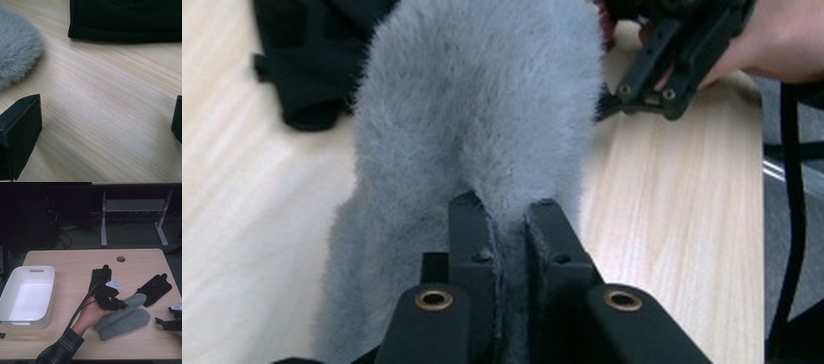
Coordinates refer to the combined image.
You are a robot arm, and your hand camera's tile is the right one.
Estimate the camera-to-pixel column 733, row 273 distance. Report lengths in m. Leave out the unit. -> 0.263
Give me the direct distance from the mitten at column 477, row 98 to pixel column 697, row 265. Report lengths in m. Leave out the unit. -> 0.188
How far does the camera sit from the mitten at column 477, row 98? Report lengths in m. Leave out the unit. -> 0.125
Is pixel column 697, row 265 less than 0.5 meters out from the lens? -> Yes.
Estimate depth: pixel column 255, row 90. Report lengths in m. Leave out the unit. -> 0.234
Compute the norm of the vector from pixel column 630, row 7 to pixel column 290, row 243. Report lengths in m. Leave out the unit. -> 0.247
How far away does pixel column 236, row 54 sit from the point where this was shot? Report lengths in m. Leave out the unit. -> 0.243
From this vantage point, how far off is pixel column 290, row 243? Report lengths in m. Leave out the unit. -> 0.197
